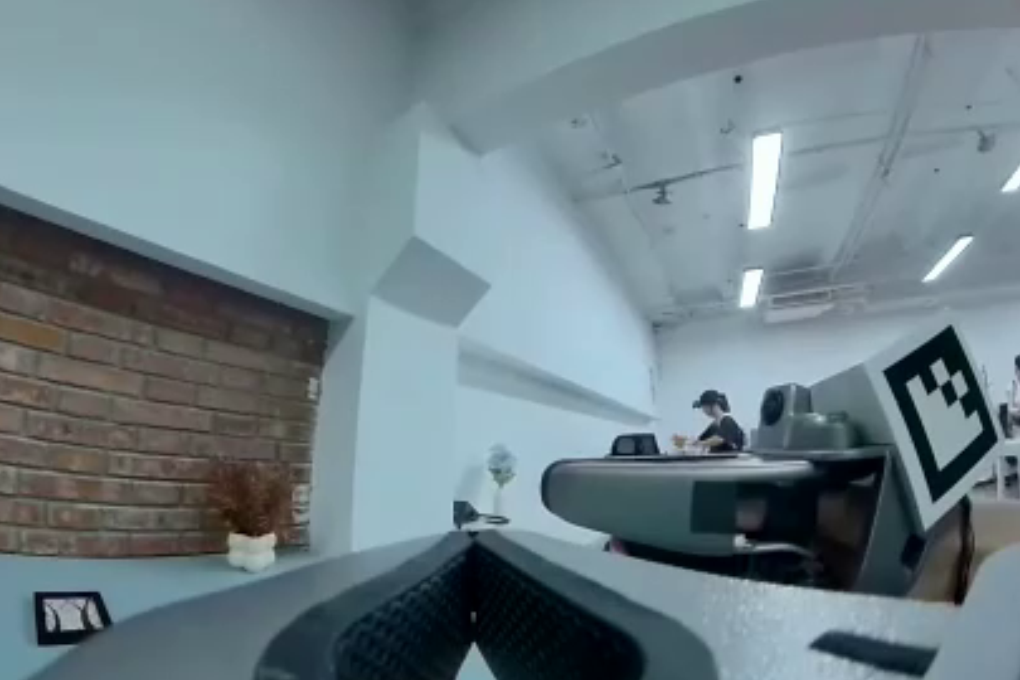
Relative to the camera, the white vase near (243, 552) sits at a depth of 0.709 meters.
